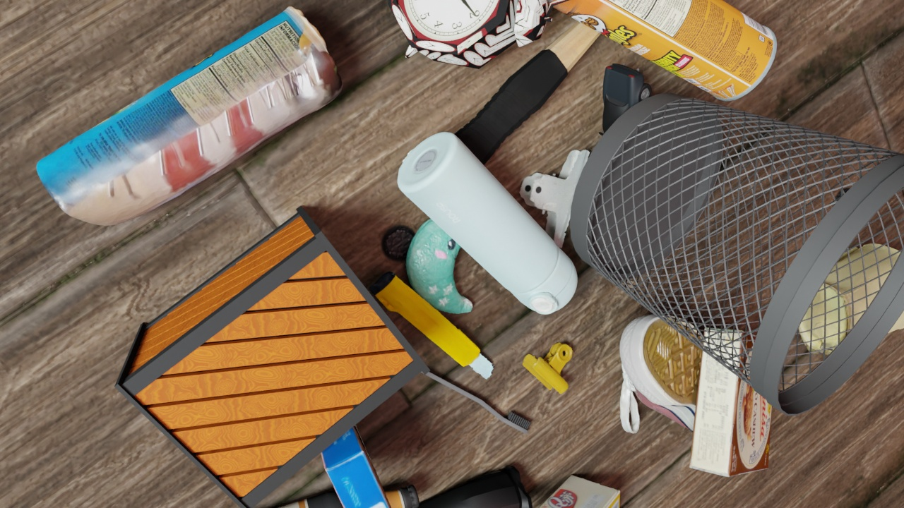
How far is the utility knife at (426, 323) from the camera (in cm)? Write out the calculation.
Edges: (377, 280), (491, 376)
Actual size across the line of sight ≈ 14.6 cm
Apparent size = √((491 − 377)² + (376 − 280)²) = 149 px
Focal length ≈ 650 px
Depth = focal length × actual size ÷ apparent size = 650 × 14.6 ÷ 149 = 63.7 cm
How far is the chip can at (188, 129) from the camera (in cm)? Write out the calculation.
Edges: (59, 206), (325, 42)
Actual size across the line of sight ≈ 24.7 cm
Apparent size = √((325 − 59)² + (206 − 42)²) = 312 px
Depth = focal length × actual size ÷ apparent size = 650 × 24.7 ÷ 312 = 51.5 cm
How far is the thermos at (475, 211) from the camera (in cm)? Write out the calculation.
Edges: (413, 147), (569, 302)
Actual size across the line of sight ≈ 20.0 cm
Apparent size = √((569 − 413)² + (302 − 147)²) = 220 px
Depth = focal length × actual size ÷ apparent size = 650 × 20.0 ÷ 220 = 59.1 cm
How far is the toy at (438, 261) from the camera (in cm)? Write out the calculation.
Edges: (428, 219), (447, 313)
Actual size across the line of sight ≈ 9.2 cm
Apparent size = √((447 − 428)² + (313 − 219)²) = 96 px
Depth = focal length × actual size ÷ apparent size = 650 × 9.2 ÷ 96 = 62.3 cm
